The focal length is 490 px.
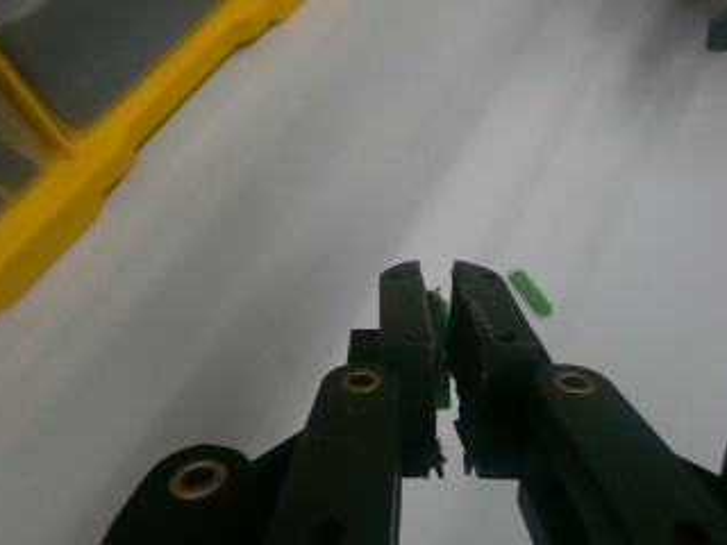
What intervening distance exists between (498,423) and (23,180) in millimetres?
198

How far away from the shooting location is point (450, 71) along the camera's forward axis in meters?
0.28

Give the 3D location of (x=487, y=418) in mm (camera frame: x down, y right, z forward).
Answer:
(24, 20, 78)

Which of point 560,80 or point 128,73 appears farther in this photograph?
point 560,80

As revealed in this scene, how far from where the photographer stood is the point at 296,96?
0.26 m

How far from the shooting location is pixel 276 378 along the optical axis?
0.21 metres

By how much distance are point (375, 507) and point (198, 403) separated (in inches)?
6.48

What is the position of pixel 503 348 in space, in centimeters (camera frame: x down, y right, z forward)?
(1.2, 2.2, 7.7)

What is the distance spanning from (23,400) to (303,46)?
214 mm

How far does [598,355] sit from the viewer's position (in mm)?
223

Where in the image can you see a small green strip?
(444, 314)

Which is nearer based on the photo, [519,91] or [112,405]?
[112,405]

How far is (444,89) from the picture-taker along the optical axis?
0.888 ft

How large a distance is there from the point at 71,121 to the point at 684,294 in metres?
0.29

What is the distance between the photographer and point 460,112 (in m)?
0.27

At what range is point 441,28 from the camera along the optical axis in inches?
11.34

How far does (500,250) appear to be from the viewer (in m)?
0.24

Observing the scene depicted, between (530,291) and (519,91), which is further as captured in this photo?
(519,91)
